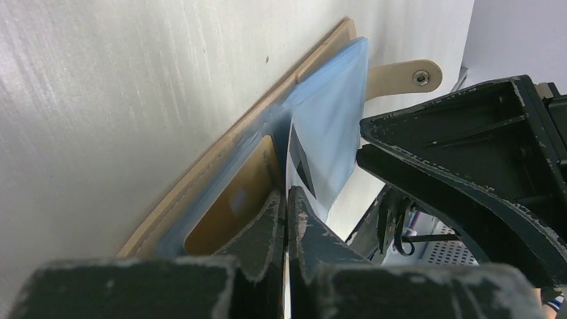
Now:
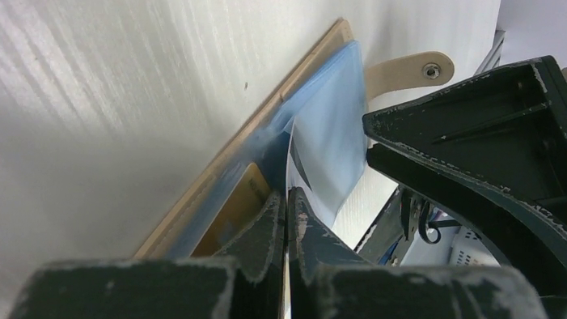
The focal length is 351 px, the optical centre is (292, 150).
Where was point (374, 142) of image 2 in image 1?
[365, 144]
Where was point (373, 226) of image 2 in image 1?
[354, 233]
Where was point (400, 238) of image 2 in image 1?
[376, 250]
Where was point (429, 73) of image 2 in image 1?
[419, 79]
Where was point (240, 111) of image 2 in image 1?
[260, 83]
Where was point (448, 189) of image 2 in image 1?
[434, 188]
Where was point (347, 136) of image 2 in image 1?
[345, 134]
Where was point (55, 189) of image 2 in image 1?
[93, 119]
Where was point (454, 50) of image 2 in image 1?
hidden
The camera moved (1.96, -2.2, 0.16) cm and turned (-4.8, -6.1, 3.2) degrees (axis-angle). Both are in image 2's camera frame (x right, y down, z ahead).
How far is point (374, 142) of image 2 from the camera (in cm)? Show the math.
In image 1: (365, 144)
Lens distortion: small
Corrected for the turn = (365, 144) rotated by (4.8, 6.1, -3.2) degrees = (404, 109)
Parallax in y = 109 - 142 = -33 px
Pixels from centre = 109 - 150 = -41 px
Depth = (focal length × move down - pixels from centre × move ahead) / parallax = (351 × (-2.2) - (-41) × 0.16) / (-33) = (-772.2 - (-6.56)) / (-33) = -765.64 / (-33) = 23.2 cm
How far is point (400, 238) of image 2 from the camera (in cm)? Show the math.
In image 1: (376, 250)
Lens distortion: small
Corrected for the turn = (376, 250) rotated by (4.8, 6.1, -3.2) degrees = (419, 216)
Parallax in y = 216 - 238 = -22 px
Pixels from centre = 216 - 150 = 66 px
Depth = (focal length × move down - pixels from centre × move ahead) / parallax = (351 × (-2.2) - 66 × 0.16) / (-22) = (-772.2 - 10.56) / (-22) = -782.76 / (-22) = 35.6 cm
